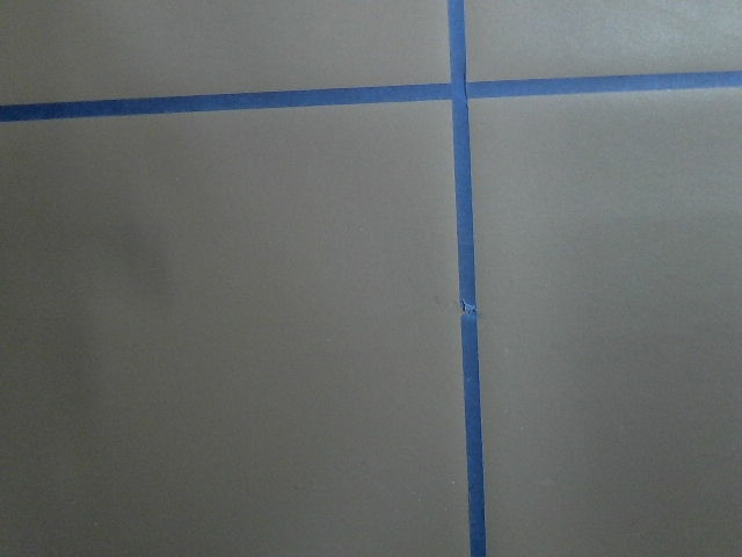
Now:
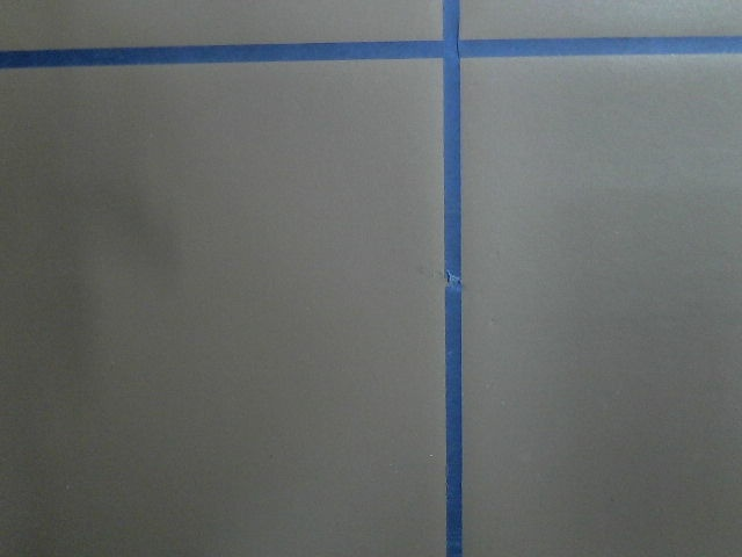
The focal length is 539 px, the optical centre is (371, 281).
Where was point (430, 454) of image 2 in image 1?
[453, 480]
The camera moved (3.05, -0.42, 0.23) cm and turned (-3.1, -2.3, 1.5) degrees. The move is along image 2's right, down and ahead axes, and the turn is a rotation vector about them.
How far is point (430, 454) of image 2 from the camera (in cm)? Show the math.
In image 1: (453, 480)
Lens distortion: small
Without the rotation = (453, 480) rotated by (3.1, 2.3, -1.5) degrees = (478, 446)
Parallax in x = 478 - 430 = 48 px
Pixels from centre = 478 - 371 = 107 px
Depth = (focal length * move right - pixels from centre * move ahead) / parallax = (539 * 3.05 - 107 * 0.23) / 48 = (1643.95 - 24.61) / 48 = 1619.34 / 48 = 33.7 cm
